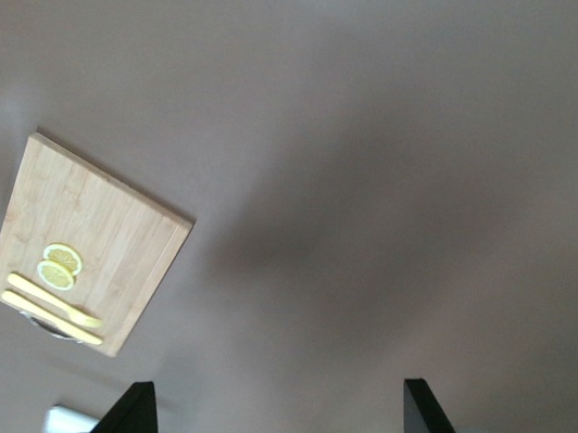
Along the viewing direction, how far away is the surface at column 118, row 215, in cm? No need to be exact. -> 60 cm
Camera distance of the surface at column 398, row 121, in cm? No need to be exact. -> 49 cm
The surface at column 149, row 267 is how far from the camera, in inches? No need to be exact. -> 25 in
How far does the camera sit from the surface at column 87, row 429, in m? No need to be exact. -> 0.88 m
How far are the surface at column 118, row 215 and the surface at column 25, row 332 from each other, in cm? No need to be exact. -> 36 cm
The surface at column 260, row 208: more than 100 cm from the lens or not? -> no
